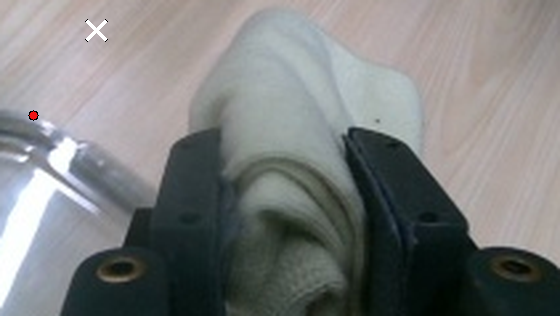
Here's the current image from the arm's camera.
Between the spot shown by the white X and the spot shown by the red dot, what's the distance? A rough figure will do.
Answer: 40 millimetres
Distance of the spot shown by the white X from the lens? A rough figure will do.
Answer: 198 millimetres
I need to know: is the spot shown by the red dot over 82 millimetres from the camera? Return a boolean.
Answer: True
